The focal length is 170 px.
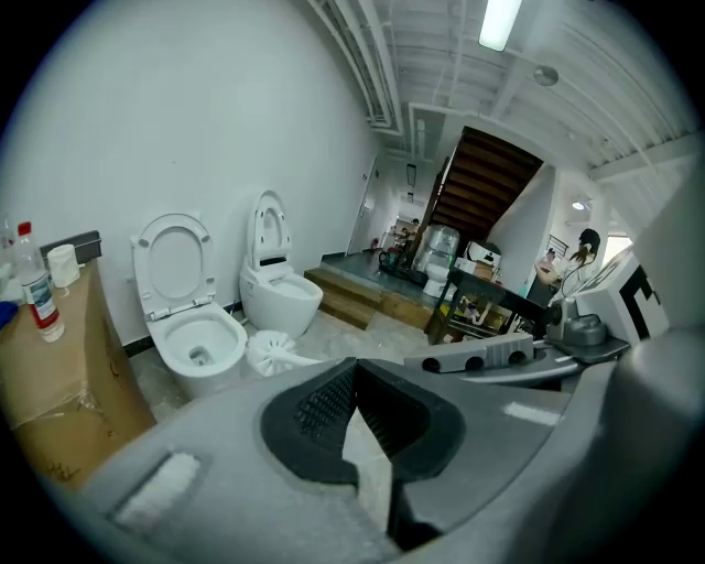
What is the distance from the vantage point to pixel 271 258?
45.25 inches

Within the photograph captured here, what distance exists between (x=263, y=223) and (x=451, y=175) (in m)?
2.937

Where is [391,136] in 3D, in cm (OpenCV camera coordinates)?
(62.3, -240.7, 225.2)

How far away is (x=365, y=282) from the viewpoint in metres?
2.207

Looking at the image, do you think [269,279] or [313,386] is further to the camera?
[269,279]

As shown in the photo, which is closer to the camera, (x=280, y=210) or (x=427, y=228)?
(x=280, y=210)

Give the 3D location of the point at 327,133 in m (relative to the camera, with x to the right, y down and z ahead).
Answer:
(-0.272, -1.485, 1.369)

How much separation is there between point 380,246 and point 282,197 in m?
4.155

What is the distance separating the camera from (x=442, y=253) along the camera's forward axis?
8.084ft

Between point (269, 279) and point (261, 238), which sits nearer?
point (261, 238)

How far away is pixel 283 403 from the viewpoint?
0.056 m

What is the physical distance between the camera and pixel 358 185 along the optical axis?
100.68 inches

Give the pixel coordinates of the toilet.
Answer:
(197,339)

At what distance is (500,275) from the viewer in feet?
6.863

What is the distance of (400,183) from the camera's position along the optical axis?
13.973 feet

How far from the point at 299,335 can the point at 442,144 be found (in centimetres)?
329.4

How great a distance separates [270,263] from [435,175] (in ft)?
12.761

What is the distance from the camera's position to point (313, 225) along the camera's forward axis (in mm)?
1876
